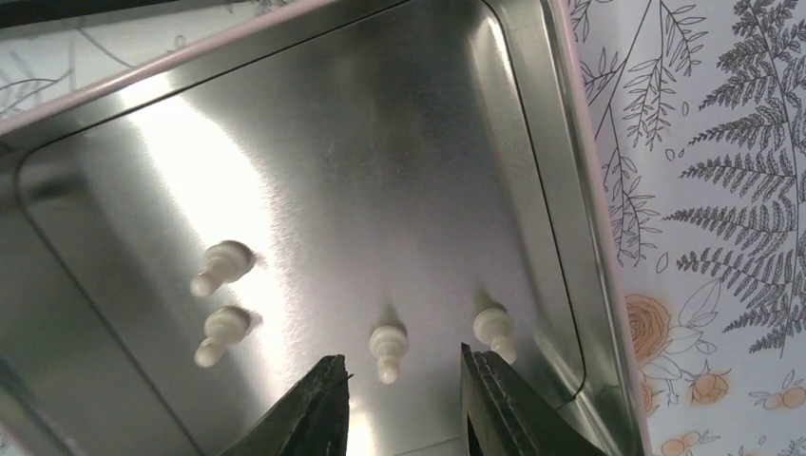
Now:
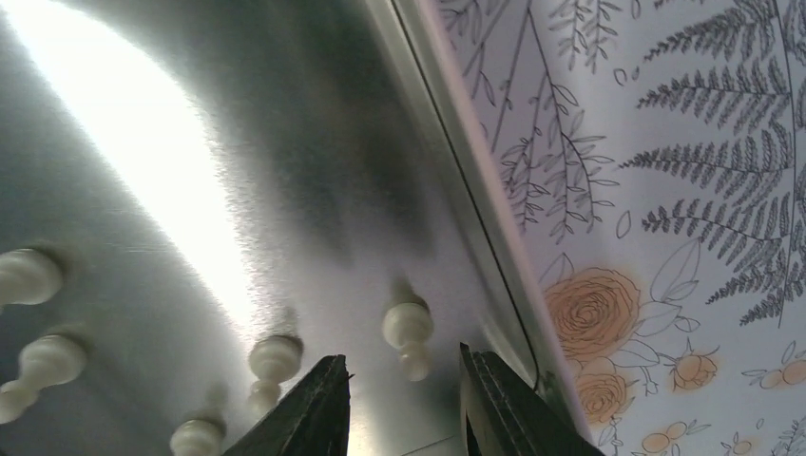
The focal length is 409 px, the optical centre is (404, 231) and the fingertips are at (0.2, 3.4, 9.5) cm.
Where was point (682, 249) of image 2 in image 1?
[706, 286]
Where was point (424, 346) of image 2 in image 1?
[510, 342]
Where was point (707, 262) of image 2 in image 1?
[725, 298]
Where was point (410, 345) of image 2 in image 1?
[500, 340]
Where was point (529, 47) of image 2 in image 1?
[607, 130]
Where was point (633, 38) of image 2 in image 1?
[681, 129]
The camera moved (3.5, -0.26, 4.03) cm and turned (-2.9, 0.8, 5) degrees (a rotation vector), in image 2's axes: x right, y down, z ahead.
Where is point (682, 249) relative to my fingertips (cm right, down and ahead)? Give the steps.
Same point in image 1: (706, 286)
Lens distortion: small
Corrected for the turn = (706, 286) rotated by (2.9, -0.8, -5) degrees = (699, 239)
Shift in x = 699 - 682 = 17 px
Pixels from centre = 699 - 404 = 295 px
Depth = (focal length · move right - pixels from centre · move ahead) / shift = (409 · 3.5 - 295 · 4.03) / 17 = (1431.5 - 1188.85) / 17 = 242.65 / 17 = 14.3 cm
Right of the camera = (x - centre x) · depth / focal length = (682 - 404) · 14.3 / 409 = 9.7 cm
Down from the camera = (y - centre y) · depth / focal length = (249 - 231) · 14.3 / 409 = 0.6 cm
From the fingertips = (right, down, depth) - fingertips = (9.7, 0.6, 14.3) - (0.2, 3.4, 9.5) = (9.5, -2.8, 4.8) cm
Would closing now pinch that exact spot? no
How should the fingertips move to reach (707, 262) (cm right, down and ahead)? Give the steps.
Same point in image 1: (725, 298)
Lens distortion: small
Corrected for the turn = (725, 298) rotated by (2.9, -0.8, -5) degrees = (718, 249)
Shift in y = 249 - 262 = -13 px
Pixels from centre = 249 - 231 = 18 px
Depth = (focal length · move down - pixels from centre · move ahead) / shift = (409 · (-0.26) - 18 · 4.03) / (-13) = (-106.34 - 72.54) / (-13) = -178.88 / (-13) = 13.8 cm
Right of the camera ≈ 10.4 cm
Down from the camera ≈ 1.1 cm
From the fingertips = (right, down, depth) - fingertips = (10.4, 1.1, 13.8) - (0.2, 3.4, 9.5) = (10.2, -2.3, 4.3) cm
Would closing now pinch that exact spot? no
